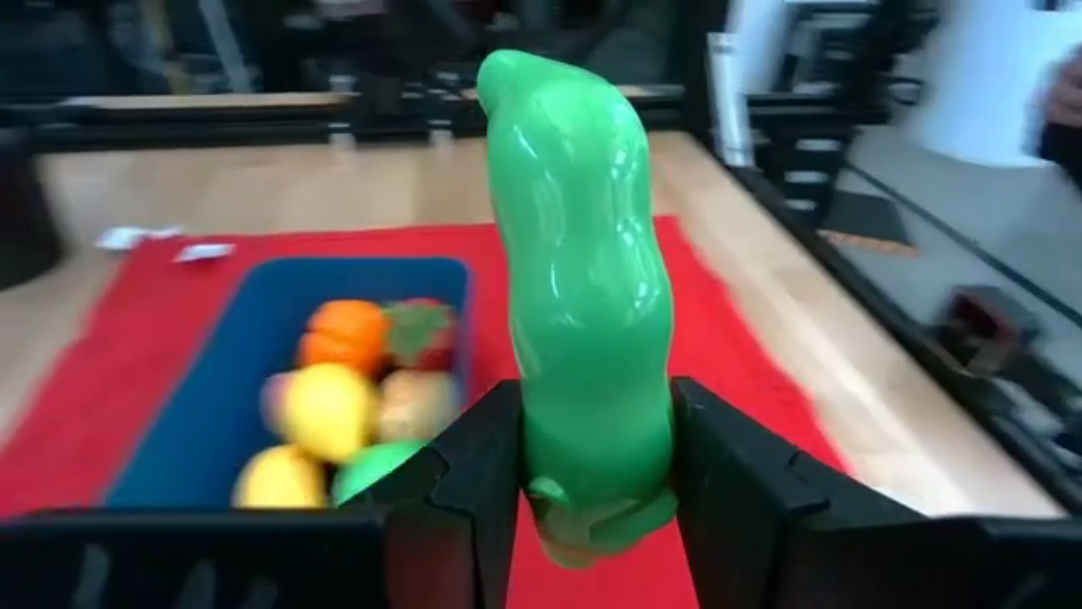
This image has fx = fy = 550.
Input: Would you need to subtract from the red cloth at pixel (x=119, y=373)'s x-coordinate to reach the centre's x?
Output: no
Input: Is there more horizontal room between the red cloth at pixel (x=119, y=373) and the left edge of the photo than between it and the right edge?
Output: no
